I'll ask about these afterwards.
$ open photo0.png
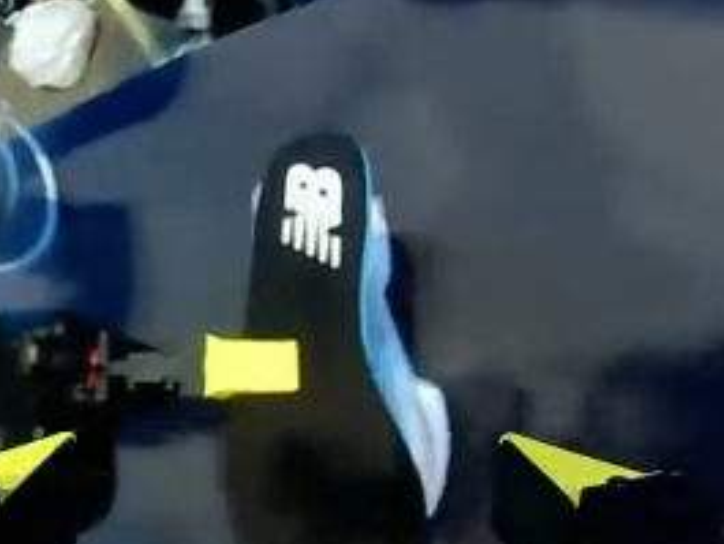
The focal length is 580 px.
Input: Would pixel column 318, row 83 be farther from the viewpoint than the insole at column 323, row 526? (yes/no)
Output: yes
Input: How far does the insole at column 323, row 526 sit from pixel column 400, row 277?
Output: 27.4 centimeters
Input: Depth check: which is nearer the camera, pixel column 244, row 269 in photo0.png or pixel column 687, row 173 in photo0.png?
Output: pixel column 687, row 173 in photo0.png
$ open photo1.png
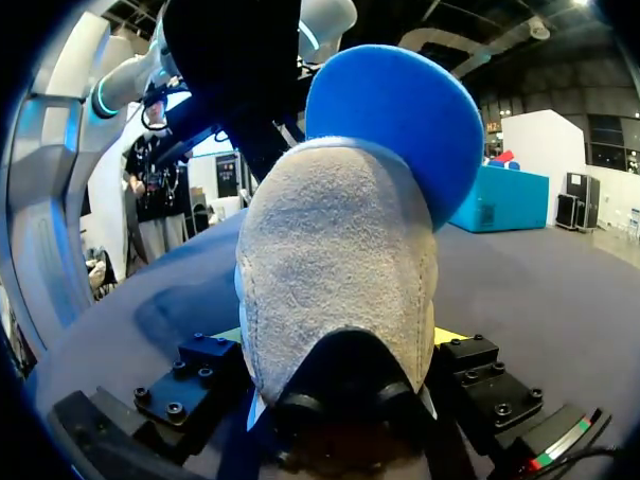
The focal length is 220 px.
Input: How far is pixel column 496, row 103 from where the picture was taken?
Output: 367.6 centimeters
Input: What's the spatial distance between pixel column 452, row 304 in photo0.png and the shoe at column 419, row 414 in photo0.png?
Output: 9.8 centimeters
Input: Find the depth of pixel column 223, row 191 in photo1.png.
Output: 439.9 centimeters
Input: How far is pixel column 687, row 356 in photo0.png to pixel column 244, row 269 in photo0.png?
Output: 39.3 centimeters
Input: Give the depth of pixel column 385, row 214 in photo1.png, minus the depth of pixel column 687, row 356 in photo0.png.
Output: -34.0 centimeters
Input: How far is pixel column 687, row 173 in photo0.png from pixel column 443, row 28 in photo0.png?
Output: 26.5 centimeters
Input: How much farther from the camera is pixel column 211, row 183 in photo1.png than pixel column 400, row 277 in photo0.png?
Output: 371.9 centimeters
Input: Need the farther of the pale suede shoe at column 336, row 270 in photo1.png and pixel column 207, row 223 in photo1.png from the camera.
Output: pixel column 207, row 223 in photo1.png
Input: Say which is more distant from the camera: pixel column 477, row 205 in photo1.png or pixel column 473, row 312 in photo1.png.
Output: pixel column 477, row 205 in photo1.png
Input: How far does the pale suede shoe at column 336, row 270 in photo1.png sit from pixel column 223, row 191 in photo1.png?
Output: 493.5 centimeters
